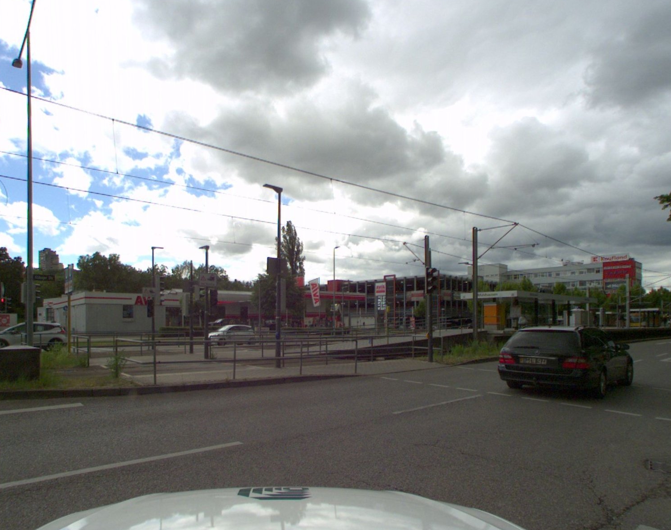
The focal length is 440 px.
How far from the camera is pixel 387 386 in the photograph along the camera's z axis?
10064mm

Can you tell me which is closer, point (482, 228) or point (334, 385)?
point (334, 385)

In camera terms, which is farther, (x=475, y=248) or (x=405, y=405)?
(x=475, y=248)

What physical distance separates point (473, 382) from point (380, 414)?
486 centimetres

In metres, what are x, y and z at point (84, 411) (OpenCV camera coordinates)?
(-4.06, 2.30, 6.26)

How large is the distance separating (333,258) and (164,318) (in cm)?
2019

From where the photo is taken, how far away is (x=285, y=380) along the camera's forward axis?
33.2 ft

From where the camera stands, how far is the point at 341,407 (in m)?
7.56

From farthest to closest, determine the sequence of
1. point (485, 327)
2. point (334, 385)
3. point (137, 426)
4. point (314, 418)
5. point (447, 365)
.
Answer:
point (485, 327) > point (447, 365) > point (334, 385) > point (314, 418) > point (137, 426)

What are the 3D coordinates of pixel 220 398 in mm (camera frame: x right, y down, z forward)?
(-2207, 2486, 7764)

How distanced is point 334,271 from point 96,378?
1630 inches

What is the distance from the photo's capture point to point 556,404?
857 centimetres

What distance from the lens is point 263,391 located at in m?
8.78

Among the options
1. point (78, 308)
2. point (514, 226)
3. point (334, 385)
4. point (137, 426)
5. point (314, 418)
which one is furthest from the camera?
point (78, 308)

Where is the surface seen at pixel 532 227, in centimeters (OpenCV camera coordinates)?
(1140, -200, 2885)

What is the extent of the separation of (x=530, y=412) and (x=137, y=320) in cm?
4405

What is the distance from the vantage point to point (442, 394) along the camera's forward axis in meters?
9.19

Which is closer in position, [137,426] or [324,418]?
[137,426]

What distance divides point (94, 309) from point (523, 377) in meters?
42.6

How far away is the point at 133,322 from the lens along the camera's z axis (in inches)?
1721

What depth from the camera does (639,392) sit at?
413 inches

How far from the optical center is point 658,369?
15.6 m

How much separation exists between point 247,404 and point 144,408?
5.79 feet
